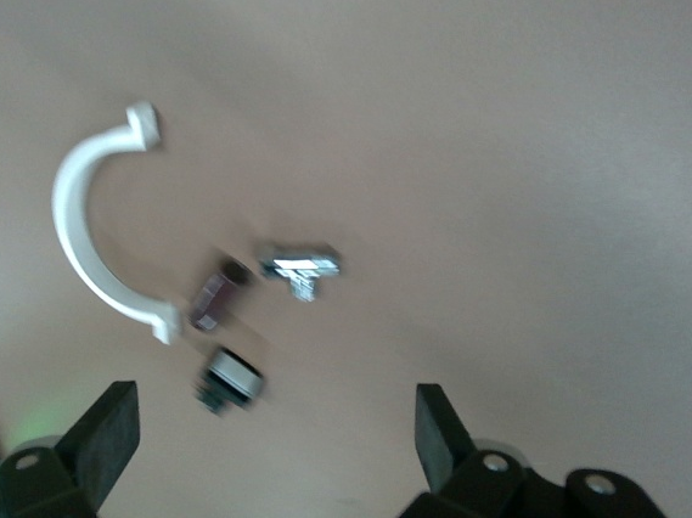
How far forward, along the gripper's axis, is the white curved clamp near (72, 224) from the tips of the jaws?
=> ~241 mm.
sideways + vertical offset from gripper axis to the white curved clamp near (72, 224)
=> Left 190 mm, up 47 mm.
